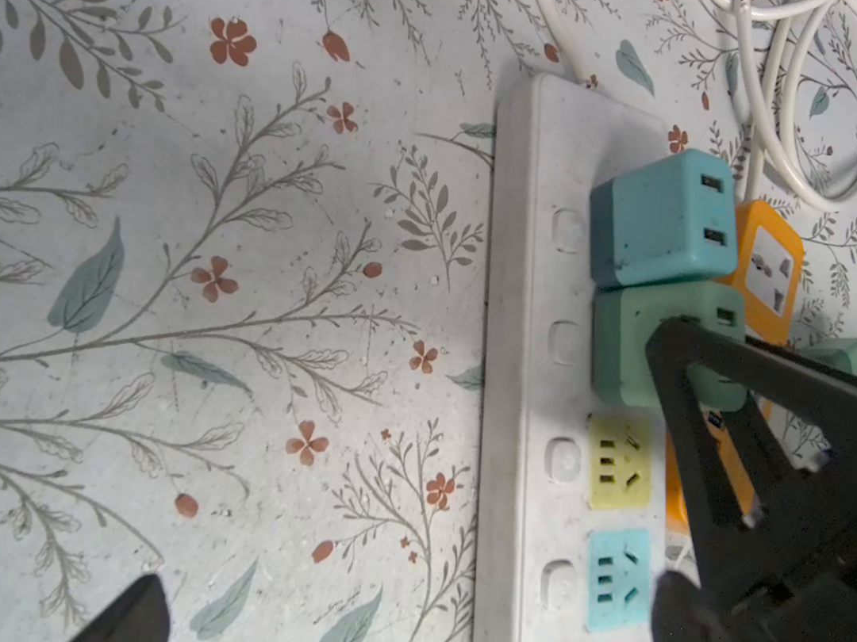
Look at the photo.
For someone behind the camera facing the same way, is the pastel teal cube plug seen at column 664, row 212 on their right-hand side? Yes.
Suppose two copies of the pastel teal cube plug slid sideways at the same speed in opposite directions. Which way, left or right, is the one that exits the photo first going? Right.
